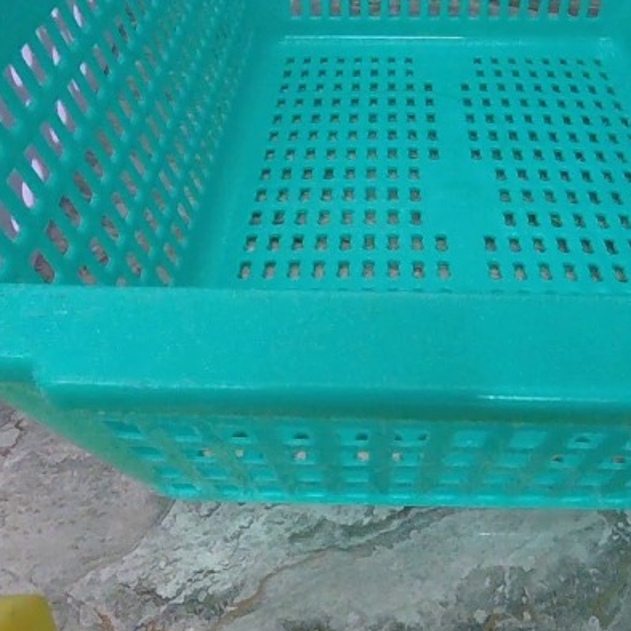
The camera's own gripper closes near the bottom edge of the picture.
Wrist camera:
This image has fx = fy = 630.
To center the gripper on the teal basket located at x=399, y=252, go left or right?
right
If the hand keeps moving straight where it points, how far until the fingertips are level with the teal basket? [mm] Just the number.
162
